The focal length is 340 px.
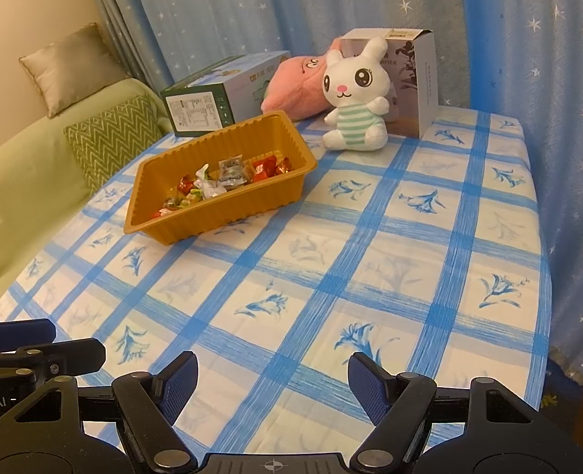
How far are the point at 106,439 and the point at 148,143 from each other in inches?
53.41

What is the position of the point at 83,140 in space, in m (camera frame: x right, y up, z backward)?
(-0.853, 0.427, -1.218)

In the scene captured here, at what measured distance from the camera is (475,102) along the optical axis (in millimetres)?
652

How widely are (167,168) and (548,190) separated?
79.2cm

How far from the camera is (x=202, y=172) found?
1.843ft

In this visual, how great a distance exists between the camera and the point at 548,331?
26.8 centimetres

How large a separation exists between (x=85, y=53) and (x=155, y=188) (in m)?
1.33

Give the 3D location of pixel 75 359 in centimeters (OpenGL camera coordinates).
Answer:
(-11.1, -6.0, -14.5)

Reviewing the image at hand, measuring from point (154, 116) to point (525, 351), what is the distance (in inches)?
65.72

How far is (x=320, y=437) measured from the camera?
0.826ft

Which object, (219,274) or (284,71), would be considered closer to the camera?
(219,274)

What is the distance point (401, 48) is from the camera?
0.48 metres

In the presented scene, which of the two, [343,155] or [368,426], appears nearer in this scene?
[368,426]

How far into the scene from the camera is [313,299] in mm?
365

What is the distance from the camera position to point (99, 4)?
1.29 metres

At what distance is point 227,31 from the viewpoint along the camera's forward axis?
1.02 metres

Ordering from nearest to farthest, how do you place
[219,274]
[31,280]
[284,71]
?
[219,274]
[31,280]
[284,71]

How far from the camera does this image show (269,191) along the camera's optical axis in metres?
0.46

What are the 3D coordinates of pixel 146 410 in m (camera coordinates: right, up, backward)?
(-0.034, -0.040, -0.068)

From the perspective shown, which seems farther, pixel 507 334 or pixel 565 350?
pixel 565 350

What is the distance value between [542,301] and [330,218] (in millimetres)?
286

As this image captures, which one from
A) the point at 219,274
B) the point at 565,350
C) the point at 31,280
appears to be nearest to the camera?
the point at 219,274

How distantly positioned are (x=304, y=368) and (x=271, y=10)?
954 mm
